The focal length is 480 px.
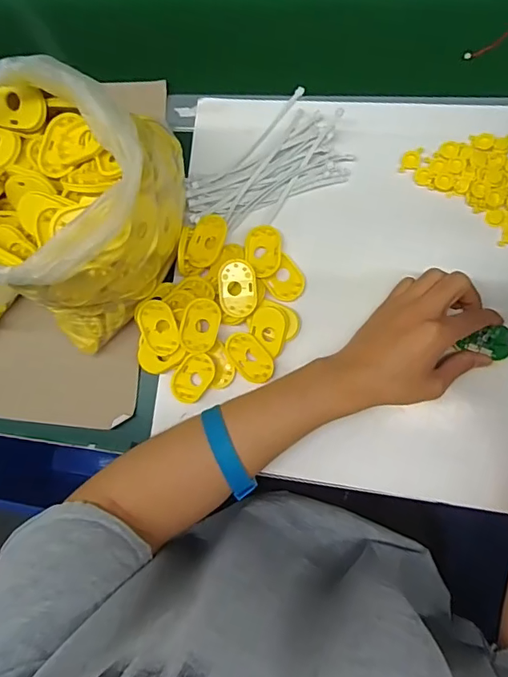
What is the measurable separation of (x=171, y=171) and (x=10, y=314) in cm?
24.6

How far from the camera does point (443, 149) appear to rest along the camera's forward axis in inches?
18.29

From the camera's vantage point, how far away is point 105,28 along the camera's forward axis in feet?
3.389

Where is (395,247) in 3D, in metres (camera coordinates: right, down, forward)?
(0.144, -0.093, 0.486)

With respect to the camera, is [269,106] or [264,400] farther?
[269,106]

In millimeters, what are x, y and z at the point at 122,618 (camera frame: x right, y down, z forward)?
(-91, 195, 333)

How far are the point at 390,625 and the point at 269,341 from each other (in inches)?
10.00

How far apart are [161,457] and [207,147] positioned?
12.82 inches

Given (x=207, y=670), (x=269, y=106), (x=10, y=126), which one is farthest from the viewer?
(x=269, y=106)

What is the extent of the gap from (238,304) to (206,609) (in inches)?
10.21

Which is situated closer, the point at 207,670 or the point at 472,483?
the point at 207,670

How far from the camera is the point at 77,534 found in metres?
0.367

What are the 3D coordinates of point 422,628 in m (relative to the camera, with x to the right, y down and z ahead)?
(0.132, 0.226, 0.373)

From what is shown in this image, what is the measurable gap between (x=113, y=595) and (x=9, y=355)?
1.085 ft

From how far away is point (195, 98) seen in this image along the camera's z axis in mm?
527

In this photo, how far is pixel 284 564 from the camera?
44.1 centimetres

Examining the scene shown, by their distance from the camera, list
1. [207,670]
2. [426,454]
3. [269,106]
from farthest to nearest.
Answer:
[269,106], [426,454], [207,670]

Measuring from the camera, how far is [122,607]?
34.2cm

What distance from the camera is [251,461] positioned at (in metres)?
0.421

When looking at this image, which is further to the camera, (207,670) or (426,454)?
(426,454)

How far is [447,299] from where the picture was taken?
408 millimetres

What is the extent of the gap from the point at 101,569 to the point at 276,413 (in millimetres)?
181

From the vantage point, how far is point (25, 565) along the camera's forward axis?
13.47 inches
